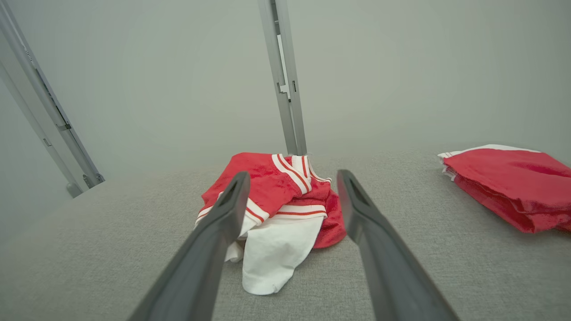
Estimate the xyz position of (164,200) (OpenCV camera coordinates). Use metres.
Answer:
(-0.231, 0.079, 0.417)

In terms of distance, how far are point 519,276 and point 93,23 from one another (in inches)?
49.48

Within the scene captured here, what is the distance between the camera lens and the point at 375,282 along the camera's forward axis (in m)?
0.07

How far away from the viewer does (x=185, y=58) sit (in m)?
0.76

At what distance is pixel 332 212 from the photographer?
0.28m

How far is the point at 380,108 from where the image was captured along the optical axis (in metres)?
0.71

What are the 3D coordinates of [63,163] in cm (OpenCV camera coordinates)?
(-107.0, 2.1, 100.5)

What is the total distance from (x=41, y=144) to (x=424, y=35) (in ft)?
5.10

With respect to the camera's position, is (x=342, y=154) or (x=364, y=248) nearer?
(x=364, y=248)

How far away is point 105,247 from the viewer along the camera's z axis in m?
0.33

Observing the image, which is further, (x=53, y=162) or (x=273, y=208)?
(x=53, y=162)

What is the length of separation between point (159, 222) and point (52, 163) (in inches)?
41.83

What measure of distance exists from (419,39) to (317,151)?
455 millimetres

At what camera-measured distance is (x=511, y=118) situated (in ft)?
2.13

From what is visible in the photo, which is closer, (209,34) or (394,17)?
(394,17)

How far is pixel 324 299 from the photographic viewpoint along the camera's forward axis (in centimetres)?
20.6

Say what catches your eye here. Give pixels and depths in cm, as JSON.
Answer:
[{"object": "garment", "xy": [281, 200], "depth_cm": 25.7}]

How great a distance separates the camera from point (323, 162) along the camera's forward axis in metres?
0.46
